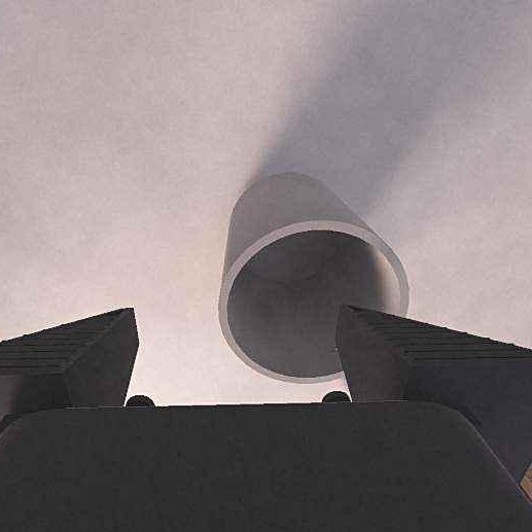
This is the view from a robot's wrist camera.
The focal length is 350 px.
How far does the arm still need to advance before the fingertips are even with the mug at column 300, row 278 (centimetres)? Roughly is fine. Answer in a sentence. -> The gripper's remaining advance to be level with the mug at column 300, row 278 is 9cm.
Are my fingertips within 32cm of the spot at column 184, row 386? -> Yes.
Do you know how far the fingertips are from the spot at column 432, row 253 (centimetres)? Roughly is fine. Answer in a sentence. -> From the end effector fingertips to the spot at column 432, row 253 it is 15cm.
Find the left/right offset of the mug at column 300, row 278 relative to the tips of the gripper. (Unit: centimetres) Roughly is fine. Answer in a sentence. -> The side offset from the fingertips to the mug at column 300, row 278 works out to 4cm to the right.
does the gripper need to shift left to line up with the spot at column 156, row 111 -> Yes.
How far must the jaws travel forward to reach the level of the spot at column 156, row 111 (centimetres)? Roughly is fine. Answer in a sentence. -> The spot at column 156, row 111 lies ahead of the gripper tips, along the gripper axis, by 10cm.
